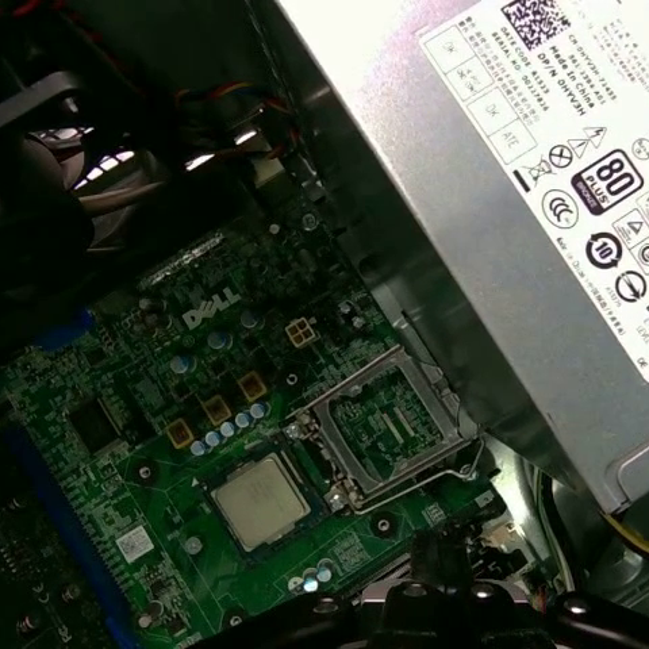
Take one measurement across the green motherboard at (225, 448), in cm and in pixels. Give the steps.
Actual span ≈ 15.9 cm
Edge pixels: (85, 535), (399, 343)
Span in pixels = √((399 − 85)² + (535 − 343)²) = 368 px
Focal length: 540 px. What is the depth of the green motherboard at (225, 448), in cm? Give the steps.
Distance = focal length × actual span ÷ span in pixels = 540 × 15.9 ÷ 368 = 23.3 cm
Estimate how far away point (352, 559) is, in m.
0.232
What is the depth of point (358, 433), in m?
0.236
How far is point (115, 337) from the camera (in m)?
0.236
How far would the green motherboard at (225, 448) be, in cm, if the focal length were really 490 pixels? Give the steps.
Distance = focal length × actual span ÷ span in pixels = 490 × 15.9 ÷ 368 = 21.2 cm
